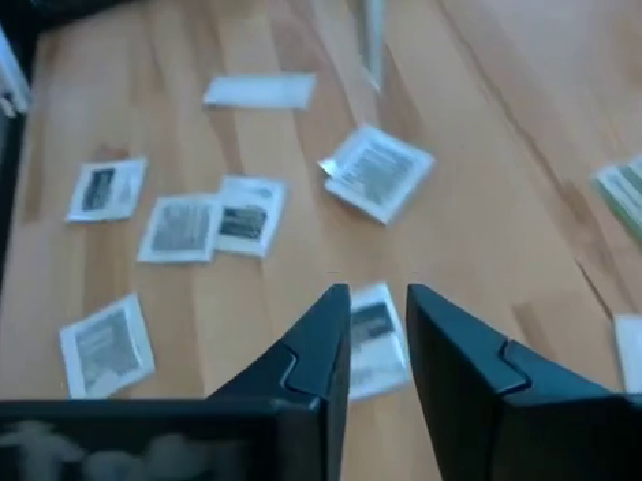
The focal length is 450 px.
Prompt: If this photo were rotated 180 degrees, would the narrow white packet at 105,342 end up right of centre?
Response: yes

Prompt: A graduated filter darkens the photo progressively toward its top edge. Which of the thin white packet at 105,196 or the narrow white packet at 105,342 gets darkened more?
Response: the thin white packet

